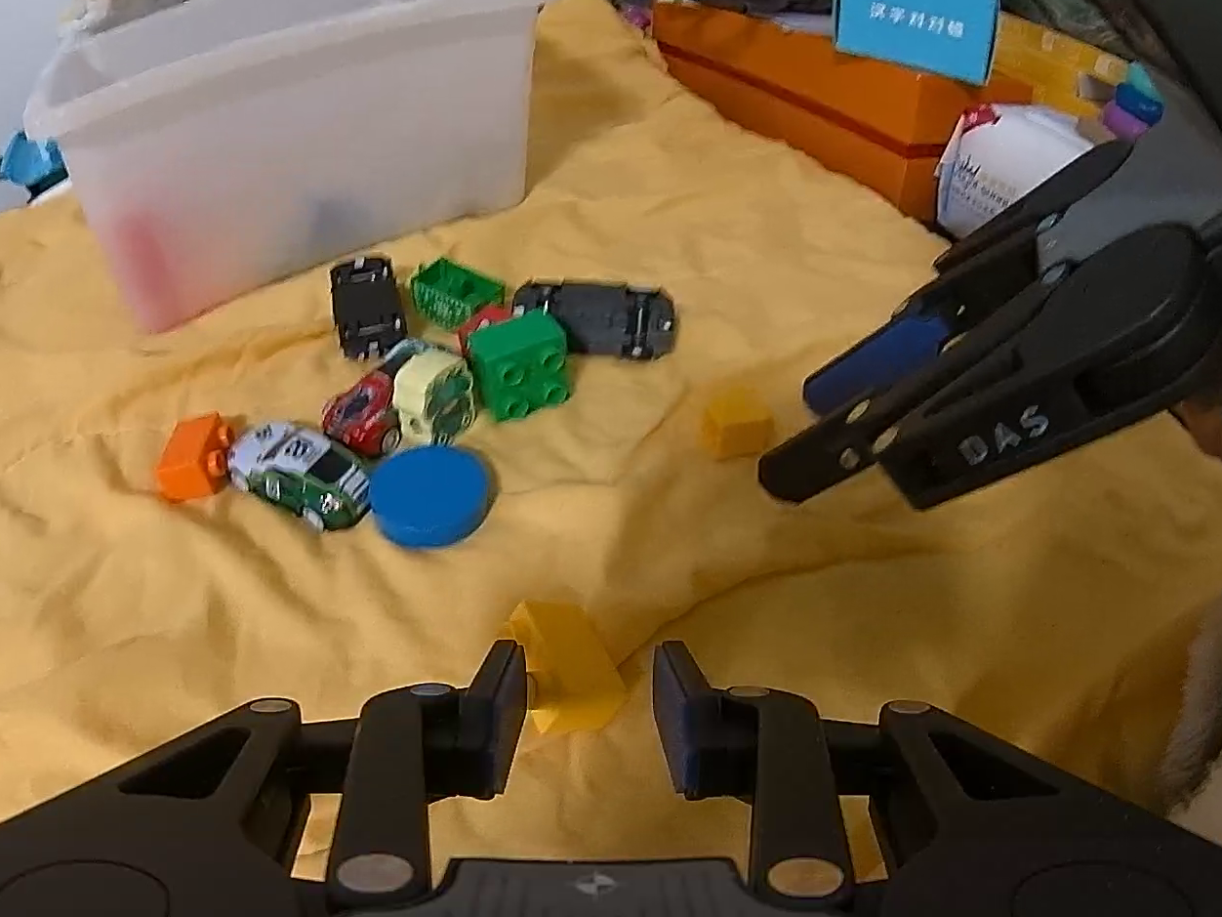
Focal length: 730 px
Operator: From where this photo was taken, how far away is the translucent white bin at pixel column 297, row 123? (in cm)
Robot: Depth: 28.8 cm.
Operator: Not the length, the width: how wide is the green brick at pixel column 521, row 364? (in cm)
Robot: My estimate is 3.4 cm.
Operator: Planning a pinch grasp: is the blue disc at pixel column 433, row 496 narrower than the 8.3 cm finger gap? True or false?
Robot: true
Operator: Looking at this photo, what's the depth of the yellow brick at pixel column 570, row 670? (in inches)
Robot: I'd estimate 6.6 in.
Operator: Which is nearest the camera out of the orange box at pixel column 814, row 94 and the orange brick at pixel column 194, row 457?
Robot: The orange brick is nearer the lens.
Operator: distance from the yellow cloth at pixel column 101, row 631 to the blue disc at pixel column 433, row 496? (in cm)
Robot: It's about 12.0 cm.
